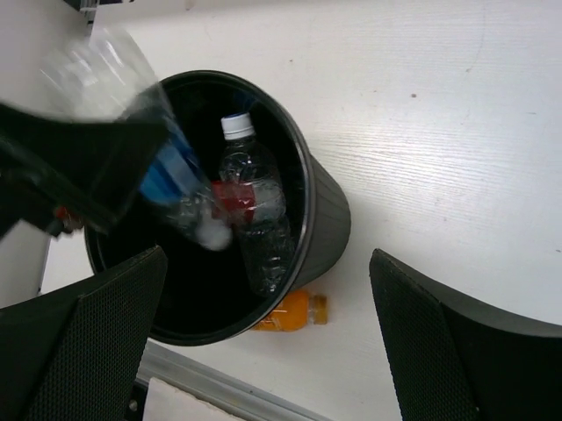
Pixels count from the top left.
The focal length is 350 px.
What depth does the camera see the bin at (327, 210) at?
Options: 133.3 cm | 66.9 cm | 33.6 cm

33.6 cm

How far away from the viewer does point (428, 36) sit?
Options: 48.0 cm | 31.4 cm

48.0 cm

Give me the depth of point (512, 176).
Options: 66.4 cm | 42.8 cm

42.8 cm

